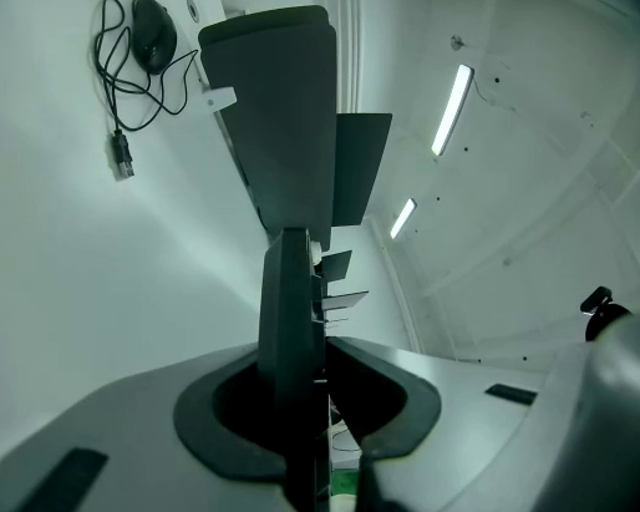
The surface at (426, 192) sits 342.7 cm from the camera.
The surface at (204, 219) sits 25.1 cm from the camera.
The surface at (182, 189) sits 19.6 cm from the camera.
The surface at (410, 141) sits 324.0 cm from the camera.
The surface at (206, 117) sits 26.2 cm from the camera.
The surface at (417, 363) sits 7.5 cm from the camera.
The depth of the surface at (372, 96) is 250.1 cm.
